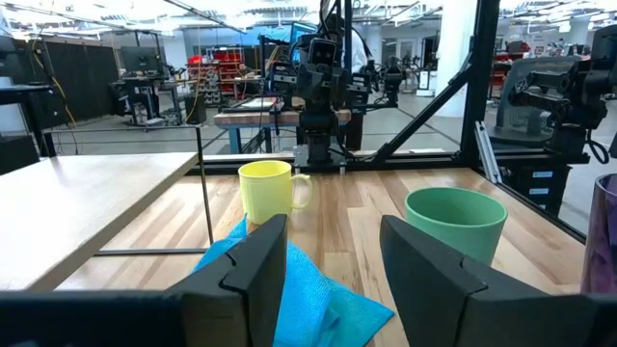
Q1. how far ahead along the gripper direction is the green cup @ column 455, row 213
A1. 19.0 centimeters

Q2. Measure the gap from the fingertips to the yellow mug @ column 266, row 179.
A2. 37.7 centimeters

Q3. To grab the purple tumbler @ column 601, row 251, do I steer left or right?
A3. Right

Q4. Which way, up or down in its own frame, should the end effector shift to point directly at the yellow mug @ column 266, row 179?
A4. Down

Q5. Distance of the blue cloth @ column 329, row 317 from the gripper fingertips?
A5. 21.5 centimeters

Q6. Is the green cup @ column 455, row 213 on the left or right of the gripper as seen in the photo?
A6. Right

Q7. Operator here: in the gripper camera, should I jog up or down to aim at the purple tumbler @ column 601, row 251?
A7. Down

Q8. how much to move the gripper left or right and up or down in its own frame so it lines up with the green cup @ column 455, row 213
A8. 13.8 centimeters to the right / 8.9 centimeters down

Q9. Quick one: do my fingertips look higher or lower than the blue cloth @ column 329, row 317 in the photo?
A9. Higher

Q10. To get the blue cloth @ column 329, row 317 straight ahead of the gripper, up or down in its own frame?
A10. Down

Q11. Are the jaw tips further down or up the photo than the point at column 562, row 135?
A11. Down

